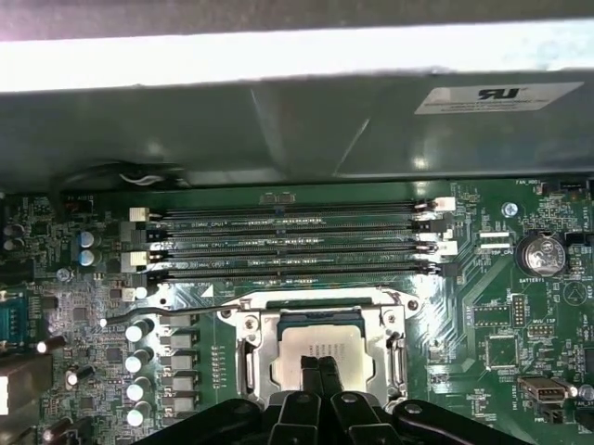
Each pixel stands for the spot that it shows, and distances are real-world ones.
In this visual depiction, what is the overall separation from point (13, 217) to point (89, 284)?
0.053 m

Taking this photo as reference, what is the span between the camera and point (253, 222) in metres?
0.186

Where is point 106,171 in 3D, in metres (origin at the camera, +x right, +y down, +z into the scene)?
(-0.077, -0.023, 0.147)

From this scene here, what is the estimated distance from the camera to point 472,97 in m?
0.080

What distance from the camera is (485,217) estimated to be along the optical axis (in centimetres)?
18.7

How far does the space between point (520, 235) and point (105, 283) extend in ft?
0.701

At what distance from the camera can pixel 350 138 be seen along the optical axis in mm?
113

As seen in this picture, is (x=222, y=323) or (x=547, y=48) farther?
(x=222, y=323)

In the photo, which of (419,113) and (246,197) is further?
(246,197)

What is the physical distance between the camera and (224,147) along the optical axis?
12.4cm

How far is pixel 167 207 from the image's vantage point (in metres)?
0.186

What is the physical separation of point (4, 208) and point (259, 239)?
132 mm

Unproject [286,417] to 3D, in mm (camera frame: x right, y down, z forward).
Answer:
(-3, 52, 99)

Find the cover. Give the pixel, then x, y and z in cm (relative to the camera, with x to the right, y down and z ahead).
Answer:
(382, 356), at (4.2, 6.3, 17.8)

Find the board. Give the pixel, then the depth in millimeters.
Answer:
(502, 307), 186 millimeters

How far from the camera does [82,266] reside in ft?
0.610

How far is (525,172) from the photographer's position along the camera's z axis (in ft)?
0.605

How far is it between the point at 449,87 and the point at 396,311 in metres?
0.129

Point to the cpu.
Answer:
[314,341]

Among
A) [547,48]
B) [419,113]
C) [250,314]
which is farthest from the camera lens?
[250,314]
